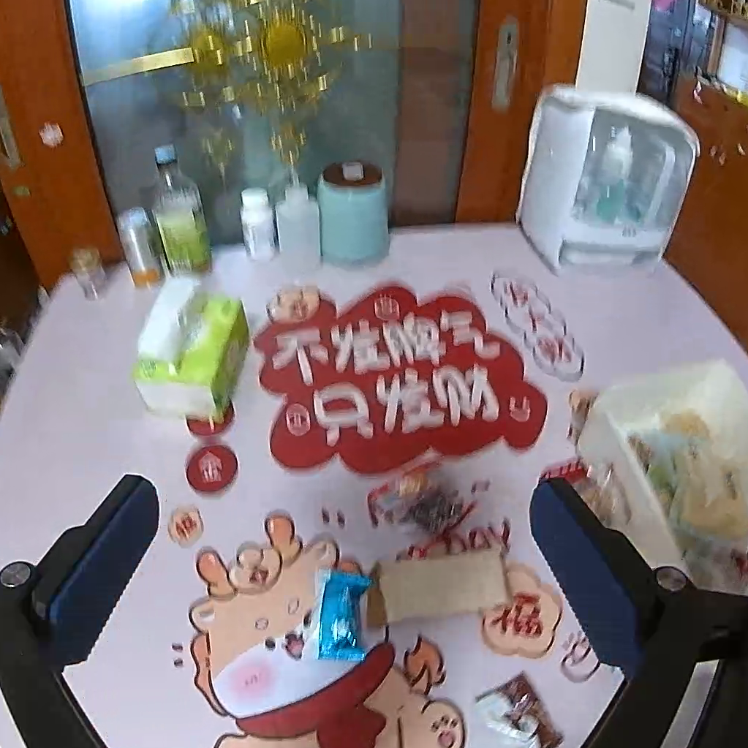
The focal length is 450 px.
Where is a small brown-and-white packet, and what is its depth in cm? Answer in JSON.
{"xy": [518, 722], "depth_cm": 25.4}
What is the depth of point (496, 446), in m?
0.45
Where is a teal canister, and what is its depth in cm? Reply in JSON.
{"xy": [354, 213], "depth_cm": 60.7}
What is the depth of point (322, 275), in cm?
65.5
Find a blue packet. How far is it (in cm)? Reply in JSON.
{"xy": [339, 616], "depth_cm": 31.3}
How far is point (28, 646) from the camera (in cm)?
4.6
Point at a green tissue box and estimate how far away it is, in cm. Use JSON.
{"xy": [189, 356], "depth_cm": 44.7}
